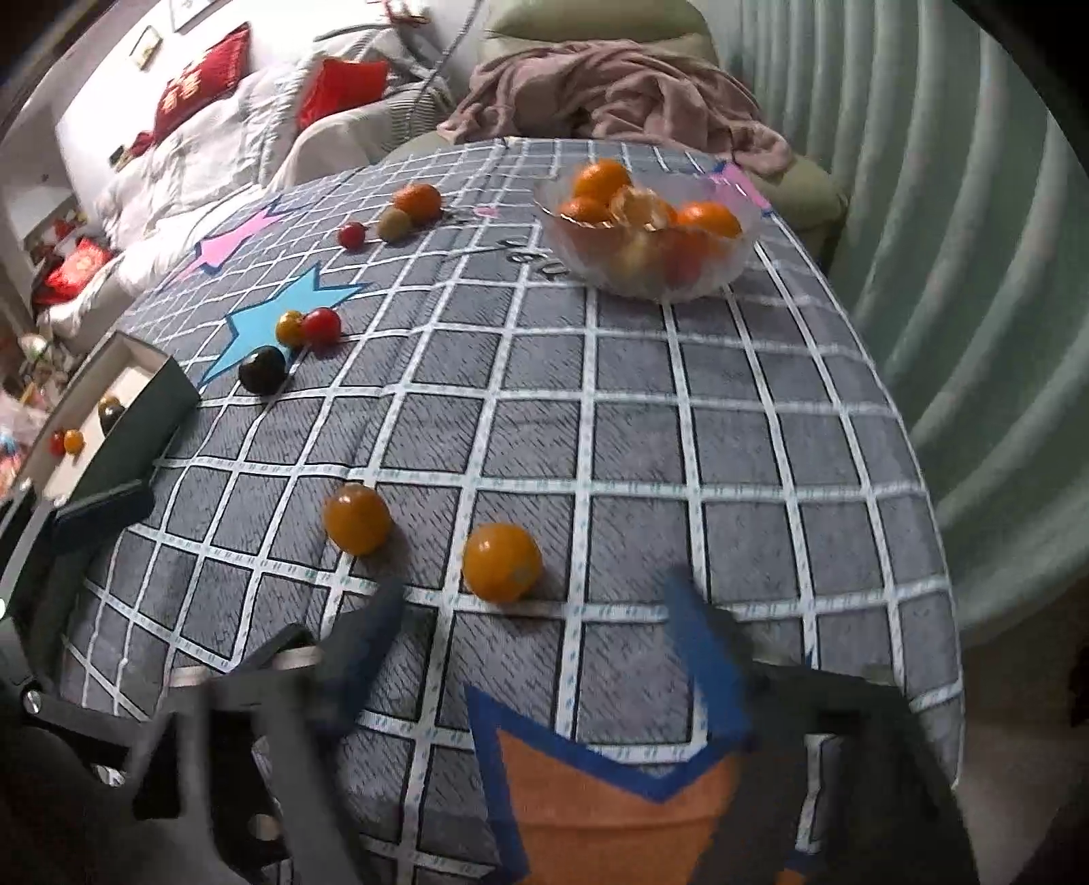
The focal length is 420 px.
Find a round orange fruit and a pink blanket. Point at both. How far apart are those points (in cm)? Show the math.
Round orange fruit: at (501, 560), depth ~ 11.2 cm
Pink blanket: at (561, 109), depth ~ 62.7 cm
Offset in the image plane ~ 75.8 cm
Depth offset = 62.7 - 11.2 = 51.5 cm
Distance = sqrt(offset in the image plane**2 + depth offset**2) = sqrt(75.8**2 + 51.5**2) = 91.6 cm
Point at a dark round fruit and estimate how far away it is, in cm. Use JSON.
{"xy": [263, 369], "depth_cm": 17.6}
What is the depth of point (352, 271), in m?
0.25
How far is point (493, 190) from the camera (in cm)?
31.7
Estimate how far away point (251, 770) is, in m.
0.06
